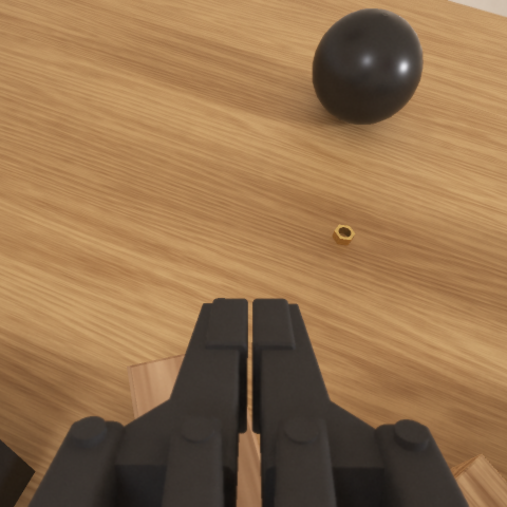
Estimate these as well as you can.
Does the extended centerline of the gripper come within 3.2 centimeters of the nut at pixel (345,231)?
no

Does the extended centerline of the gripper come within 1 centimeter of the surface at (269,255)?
no

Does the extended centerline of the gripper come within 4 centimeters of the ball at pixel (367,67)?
no

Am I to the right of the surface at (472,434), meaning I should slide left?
no

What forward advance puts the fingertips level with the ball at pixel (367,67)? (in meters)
about 0.177 meters

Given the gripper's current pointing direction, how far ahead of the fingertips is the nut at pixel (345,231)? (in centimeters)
about 13.3 centimeters

